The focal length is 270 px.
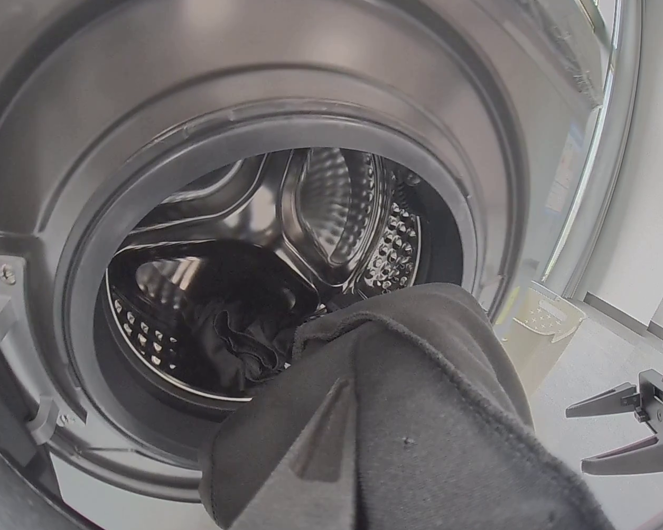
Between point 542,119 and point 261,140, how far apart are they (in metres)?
0.237

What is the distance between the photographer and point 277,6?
0.290 ft

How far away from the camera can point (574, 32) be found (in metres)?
0.143

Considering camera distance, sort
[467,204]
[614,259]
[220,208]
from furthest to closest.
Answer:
1. [614,259]
2. [220,208]
3. [467,204]

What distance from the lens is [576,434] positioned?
0.603 metres

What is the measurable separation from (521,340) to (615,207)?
1.921 metres

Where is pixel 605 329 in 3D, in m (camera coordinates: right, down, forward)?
(1.823, 0.508, 1.306)

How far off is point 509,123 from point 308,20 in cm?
16.7

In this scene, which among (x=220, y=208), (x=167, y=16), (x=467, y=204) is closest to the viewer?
(x=167, y=16)

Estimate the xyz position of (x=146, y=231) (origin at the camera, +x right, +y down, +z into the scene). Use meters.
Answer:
(-0.279, -0.043, 0.373)

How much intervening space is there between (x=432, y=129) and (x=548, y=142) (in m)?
0.153

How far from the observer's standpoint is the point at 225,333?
32.9cm

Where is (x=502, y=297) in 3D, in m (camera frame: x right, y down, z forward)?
(0.199, 0.043, 0.287)

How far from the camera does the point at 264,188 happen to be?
40.5 cm

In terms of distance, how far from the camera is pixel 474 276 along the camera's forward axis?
0.248m

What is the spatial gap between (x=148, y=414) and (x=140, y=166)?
0.639 feet

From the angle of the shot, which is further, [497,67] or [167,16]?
[497,67]

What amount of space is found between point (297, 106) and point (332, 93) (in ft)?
0.067

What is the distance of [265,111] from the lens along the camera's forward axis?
11.3cm

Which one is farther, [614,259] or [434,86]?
[614,259]

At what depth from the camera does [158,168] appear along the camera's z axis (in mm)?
107

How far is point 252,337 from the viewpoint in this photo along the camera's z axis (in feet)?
1.141
